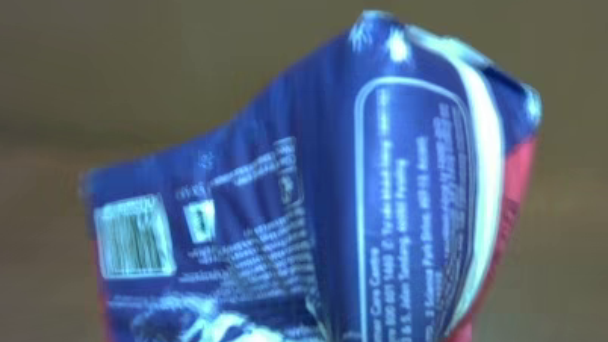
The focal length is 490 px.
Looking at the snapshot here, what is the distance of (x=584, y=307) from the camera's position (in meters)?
0.364

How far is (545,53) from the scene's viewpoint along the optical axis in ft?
1.268

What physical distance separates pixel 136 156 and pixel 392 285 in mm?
468

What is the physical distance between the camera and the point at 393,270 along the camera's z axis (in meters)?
0.068

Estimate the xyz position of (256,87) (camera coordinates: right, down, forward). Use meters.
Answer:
(-0.042, -0.077, 0.469)

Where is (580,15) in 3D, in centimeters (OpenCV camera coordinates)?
(21.0, -11.9, 35.3)

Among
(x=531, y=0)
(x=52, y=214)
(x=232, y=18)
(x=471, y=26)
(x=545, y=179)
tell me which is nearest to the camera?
(x=531, y=0)

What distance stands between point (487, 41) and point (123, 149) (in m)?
0.356

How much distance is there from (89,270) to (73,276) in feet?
0.044

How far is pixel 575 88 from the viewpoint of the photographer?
1.350 feet

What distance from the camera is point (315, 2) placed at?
1.256ft

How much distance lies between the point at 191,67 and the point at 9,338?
0.263m

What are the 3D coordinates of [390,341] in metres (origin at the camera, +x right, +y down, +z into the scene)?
(0.012, 0.024, 0.067)

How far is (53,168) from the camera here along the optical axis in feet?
1.655

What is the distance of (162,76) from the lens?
18.66 inches

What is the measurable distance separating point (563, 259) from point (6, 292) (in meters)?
0.466

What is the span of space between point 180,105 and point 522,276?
357 millimetres

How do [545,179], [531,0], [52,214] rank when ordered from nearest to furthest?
[531,0] < [545,179] < [52,214]

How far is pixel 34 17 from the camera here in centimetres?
43.8

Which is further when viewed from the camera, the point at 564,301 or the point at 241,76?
the point at 241,76

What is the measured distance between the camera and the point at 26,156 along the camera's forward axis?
517 mm

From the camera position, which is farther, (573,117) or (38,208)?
(38,208)

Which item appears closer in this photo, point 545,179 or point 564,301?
point 564,301
